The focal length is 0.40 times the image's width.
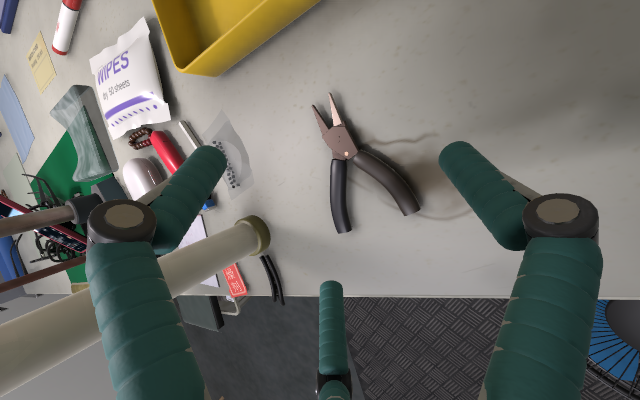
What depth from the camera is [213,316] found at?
4.212 feet

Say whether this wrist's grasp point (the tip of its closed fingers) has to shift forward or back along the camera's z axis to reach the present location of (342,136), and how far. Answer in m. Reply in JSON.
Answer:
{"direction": "forward", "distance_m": 0.077}

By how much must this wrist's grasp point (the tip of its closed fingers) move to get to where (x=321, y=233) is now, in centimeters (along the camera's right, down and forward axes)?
(-0.4, 2.6, 12.1)

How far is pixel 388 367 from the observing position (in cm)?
118.2

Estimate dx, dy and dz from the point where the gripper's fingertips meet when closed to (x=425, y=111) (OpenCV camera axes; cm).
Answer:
(6.5, -6.4, 5.1)

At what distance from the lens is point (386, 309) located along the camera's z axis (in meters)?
1.112

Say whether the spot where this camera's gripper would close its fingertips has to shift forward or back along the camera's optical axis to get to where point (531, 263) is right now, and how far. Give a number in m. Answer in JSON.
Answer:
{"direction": "back", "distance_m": 0.068}

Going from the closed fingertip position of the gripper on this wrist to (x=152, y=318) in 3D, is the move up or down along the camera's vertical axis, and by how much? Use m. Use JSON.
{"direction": "down", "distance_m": 0.019}

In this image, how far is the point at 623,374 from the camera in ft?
1.276

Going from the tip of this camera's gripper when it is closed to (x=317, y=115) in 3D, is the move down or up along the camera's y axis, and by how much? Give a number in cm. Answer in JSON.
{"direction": "up", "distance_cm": 7.2}

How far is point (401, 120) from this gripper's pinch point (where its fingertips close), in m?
0.100

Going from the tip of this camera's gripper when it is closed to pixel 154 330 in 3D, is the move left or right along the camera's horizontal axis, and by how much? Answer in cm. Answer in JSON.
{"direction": "left", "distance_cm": 3.8}

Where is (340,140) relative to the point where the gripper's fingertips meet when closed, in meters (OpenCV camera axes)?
(0.010, -0.051, 0.079)

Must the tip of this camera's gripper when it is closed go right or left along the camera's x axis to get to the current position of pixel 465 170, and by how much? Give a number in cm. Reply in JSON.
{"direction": "right", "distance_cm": 4.4}

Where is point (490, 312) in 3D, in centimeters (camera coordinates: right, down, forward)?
(57.1, 37.7, 90.6)

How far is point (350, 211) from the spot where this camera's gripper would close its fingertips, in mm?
102

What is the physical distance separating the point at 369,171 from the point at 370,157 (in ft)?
0.034

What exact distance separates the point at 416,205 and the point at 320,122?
9.8cm

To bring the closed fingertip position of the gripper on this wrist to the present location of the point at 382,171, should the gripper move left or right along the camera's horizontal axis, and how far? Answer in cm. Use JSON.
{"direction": "right", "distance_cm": 4.0}
